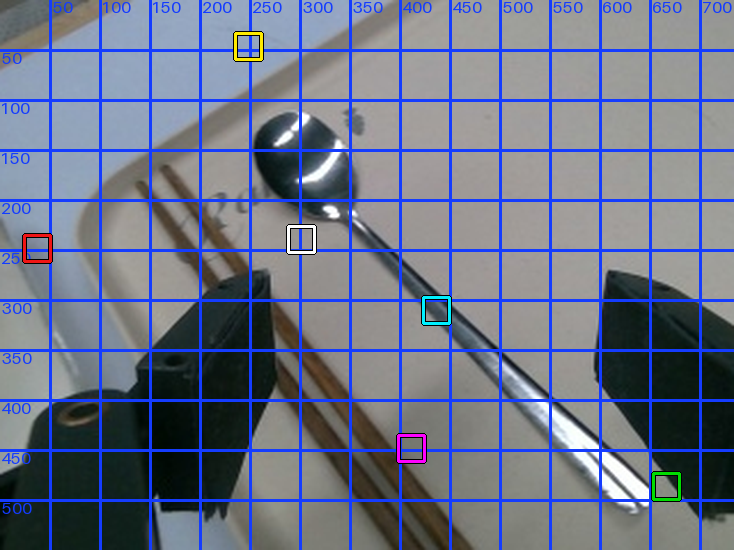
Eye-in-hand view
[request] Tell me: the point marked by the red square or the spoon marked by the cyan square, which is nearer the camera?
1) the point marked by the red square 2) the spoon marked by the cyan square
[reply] 2)
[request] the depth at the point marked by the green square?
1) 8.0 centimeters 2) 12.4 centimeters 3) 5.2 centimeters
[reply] 2)
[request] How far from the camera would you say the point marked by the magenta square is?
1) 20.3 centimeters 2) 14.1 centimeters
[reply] 2)
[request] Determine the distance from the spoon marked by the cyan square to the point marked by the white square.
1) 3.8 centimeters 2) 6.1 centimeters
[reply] 2)
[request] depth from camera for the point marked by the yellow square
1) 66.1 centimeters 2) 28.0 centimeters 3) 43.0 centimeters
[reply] 2)
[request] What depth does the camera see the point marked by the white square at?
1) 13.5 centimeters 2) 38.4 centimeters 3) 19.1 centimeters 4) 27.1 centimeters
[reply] 3)
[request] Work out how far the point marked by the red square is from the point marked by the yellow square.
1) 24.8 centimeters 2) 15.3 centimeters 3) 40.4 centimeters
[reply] 2)
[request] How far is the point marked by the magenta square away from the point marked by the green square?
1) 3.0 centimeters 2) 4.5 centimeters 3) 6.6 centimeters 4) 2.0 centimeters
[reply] 3)
